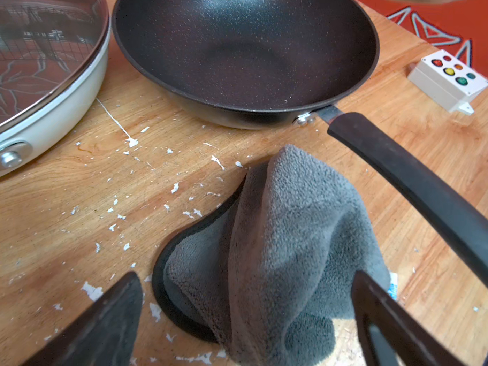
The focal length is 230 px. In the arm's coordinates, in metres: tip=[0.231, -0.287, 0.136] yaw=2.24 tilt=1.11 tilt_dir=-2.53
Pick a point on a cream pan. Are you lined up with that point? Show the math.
Cream pan: at (61, 119)
Where the gripper would land, going straight down: (234, 302)
Error right in the picture ≈ -0.153 m
Error up in the picture ≈ 0.126 m
Picture right, in the arm's axes = (cos(yaw), sin(yaw)) = (cos(2.24), sin(2.24)) = (-0.620, 0.784)
Picture up, in the arm's axes = (-sin(yaw), cos(yaw)) = (-0.784, -0.620)
Move = error right × picture right + error up × picture up = -0.153 × (-0.620, 0.784) + 0.126 × (-0.784, -0.620) = (-0.004, -0.198) m
Target = tip + move = (0.231, -0.287) + (-0.004, -0.198) = (0.227, -0.485) m
Distance to move = √((-0.004)² + (-0.198)²) = 0.198 m
Lined up (within 0.02 m)? 0.198 ≥ 0.02, so no
